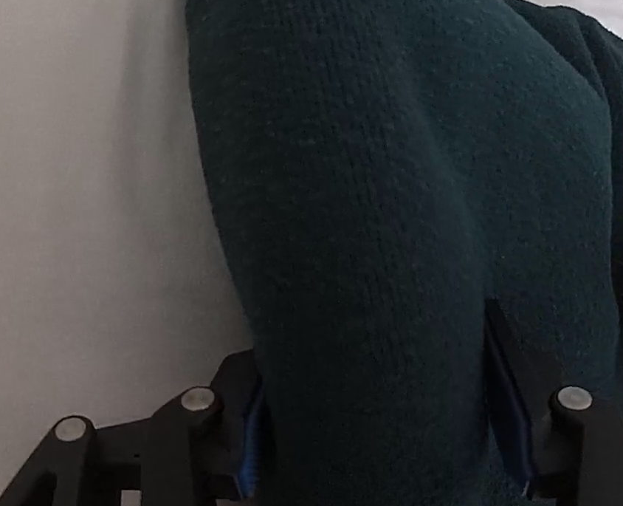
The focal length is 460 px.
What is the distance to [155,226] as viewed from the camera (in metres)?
0.123

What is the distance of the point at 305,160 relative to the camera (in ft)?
0.284

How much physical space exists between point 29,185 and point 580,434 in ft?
0.470

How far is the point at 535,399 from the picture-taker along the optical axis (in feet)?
0.250

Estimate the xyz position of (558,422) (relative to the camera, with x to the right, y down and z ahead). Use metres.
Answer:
(0.043, 0.032, 0.070)

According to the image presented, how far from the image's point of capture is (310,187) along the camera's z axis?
0.281 ft

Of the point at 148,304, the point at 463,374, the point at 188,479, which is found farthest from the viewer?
the point at 148,304

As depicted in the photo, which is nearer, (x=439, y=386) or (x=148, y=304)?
(x=439, y=386)

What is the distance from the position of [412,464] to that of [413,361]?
22mm

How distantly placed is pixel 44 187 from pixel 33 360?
47mm

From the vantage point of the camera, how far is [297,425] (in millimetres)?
87

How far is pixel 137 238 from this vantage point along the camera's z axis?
4.75 inches

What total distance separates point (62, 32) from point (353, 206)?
117 millimetres

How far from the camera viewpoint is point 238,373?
0.307 feet

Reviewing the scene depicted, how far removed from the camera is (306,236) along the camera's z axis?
0.085 m

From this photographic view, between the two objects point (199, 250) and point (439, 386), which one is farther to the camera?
point (199, 250)

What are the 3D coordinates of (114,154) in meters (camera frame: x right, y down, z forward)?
(-0.058, -0.027, 0.122)

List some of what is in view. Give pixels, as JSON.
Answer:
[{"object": "dark green knitted sweater", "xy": [383, 142]}]
